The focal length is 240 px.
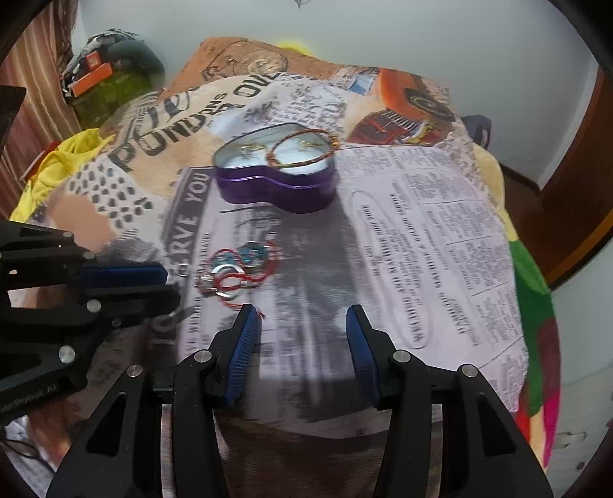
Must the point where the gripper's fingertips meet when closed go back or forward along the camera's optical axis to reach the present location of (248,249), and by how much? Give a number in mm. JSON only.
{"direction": "forward", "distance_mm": 23}

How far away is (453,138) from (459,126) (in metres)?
0.17

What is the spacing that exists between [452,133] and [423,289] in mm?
341

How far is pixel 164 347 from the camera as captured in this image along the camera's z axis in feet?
0.35

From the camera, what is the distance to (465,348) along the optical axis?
0.337 feet

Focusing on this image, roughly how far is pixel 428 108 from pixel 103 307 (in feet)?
2.10

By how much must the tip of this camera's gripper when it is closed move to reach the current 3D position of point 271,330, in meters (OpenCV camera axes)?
(-0.016, 0.004, -0.010)

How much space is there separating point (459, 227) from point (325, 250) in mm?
122

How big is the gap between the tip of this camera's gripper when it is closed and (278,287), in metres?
0.02

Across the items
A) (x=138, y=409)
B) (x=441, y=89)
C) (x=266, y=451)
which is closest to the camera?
(x=138, y=409)

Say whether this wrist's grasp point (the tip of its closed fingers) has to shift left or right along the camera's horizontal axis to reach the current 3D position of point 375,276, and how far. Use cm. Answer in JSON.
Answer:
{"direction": "right", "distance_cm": 4.5}

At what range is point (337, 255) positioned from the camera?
0.15 metres

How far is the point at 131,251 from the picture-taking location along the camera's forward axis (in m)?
0.13

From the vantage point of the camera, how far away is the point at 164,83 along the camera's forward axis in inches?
45.49

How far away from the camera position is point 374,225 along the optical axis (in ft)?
0.55

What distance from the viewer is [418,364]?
0.07 meters

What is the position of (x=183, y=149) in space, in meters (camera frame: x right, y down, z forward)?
(-0.123, -0.110, 0.213)

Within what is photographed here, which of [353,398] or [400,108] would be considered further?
[400,108]

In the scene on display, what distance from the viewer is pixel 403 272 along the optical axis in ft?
0.46

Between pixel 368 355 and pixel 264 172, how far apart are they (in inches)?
5.47

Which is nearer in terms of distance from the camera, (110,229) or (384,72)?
(110,229)

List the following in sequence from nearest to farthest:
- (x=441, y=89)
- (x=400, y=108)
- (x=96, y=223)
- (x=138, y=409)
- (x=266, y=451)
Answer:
1. (x=138, y=409)
2. (x=266, y=451)
3. (x=96, y=223)
4. (x=400, y=108)
5. (x=441, y=89)

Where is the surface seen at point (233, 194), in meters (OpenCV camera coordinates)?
(-0.052, -0.047, 0.180)

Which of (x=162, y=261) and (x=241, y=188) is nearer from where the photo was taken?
(x=162, y=261)

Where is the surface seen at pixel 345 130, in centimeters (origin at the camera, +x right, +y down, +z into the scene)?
(5.5, -14.5, 25.0)

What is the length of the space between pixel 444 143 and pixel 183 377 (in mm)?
371

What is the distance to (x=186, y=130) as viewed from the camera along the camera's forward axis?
0.731ft
